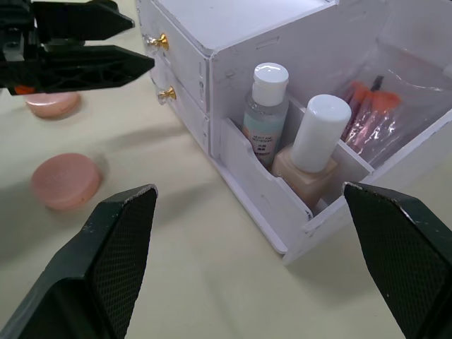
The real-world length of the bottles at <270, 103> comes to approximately 7 cm.
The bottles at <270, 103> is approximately 3 cm in width.
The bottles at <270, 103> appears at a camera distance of 18 cm.
